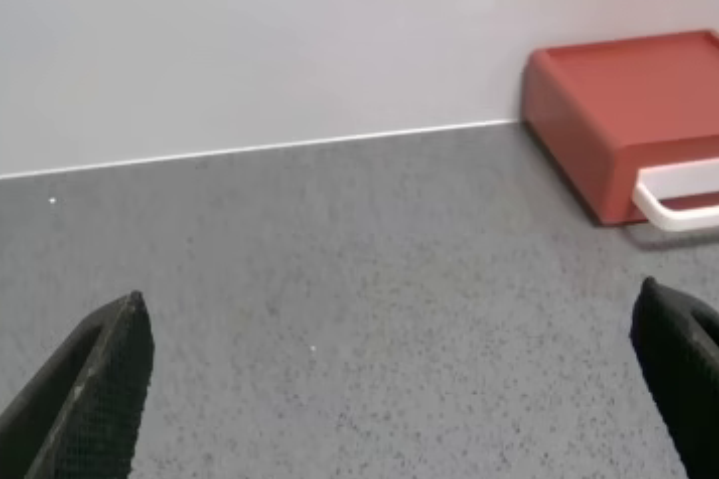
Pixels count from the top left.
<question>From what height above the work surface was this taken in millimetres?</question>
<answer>338</answer>
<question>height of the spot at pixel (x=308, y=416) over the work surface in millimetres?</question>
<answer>0</answer>
